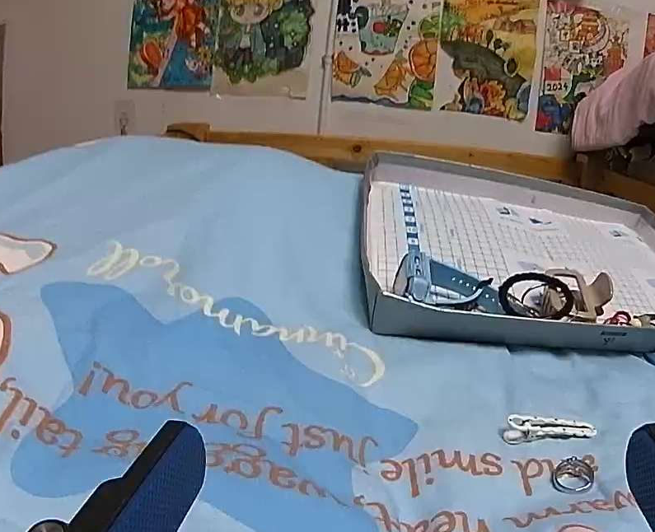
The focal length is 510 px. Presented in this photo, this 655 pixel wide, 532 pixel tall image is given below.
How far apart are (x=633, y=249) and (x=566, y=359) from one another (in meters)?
0.242

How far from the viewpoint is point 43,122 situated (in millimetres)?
1300

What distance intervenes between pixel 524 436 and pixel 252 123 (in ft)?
3.841

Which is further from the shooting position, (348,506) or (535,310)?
(535,310)

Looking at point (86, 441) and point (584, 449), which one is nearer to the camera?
point (86, 441)

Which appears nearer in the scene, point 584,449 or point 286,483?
point 286,483

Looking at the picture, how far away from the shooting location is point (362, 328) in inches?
13.81

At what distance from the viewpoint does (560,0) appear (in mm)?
1119

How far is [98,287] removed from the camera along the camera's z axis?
26.4cm

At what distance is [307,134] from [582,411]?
1119mm

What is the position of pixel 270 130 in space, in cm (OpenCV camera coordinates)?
(-15.4, -34.9, 128.6)

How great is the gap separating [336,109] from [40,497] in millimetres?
1217

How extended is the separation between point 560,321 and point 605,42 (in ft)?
3.940

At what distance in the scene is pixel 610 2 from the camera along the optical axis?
1105 millimetres

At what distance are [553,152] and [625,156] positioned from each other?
30.2cm

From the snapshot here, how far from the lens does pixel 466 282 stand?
1.231 feet

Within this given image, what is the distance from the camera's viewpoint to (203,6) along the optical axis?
1.184 m

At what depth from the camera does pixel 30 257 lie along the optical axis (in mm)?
284

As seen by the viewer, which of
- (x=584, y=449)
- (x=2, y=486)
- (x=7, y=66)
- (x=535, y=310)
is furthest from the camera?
(x=7, y=66)

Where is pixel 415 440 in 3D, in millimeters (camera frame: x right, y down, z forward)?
(44, 91, 251)

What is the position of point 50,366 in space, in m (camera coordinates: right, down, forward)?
(-0.130, 0.044, 0.207)

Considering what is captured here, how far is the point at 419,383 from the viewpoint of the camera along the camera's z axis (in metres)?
0.299

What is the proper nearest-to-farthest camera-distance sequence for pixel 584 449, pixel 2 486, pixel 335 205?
pixel 2 486, pixel 584 449, pixel 335 205
